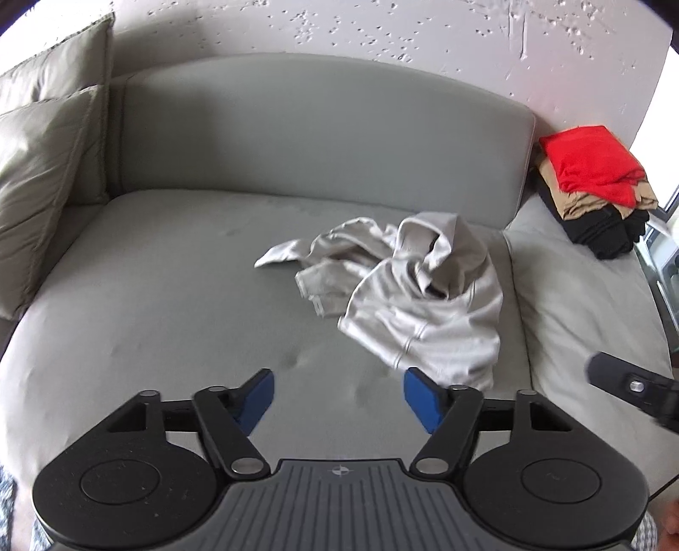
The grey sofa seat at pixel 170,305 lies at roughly 37 centimeters from the camera.
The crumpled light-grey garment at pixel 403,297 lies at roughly 37 centimeters from the camera.
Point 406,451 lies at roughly 28 centimeters from the camera.
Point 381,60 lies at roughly 46 centimeters from the camera.
